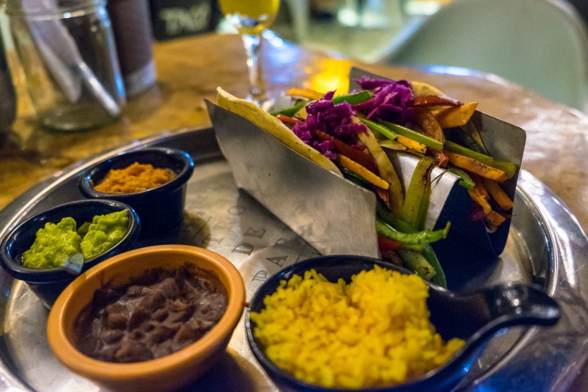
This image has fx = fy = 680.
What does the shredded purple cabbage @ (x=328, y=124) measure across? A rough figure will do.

4 centimeters

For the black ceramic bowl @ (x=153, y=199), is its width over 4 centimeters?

Yes

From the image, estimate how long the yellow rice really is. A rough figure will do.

10 centimeters

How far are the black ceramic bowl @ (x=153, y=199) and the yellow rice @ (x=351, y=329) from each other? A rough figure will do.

17 centimeters

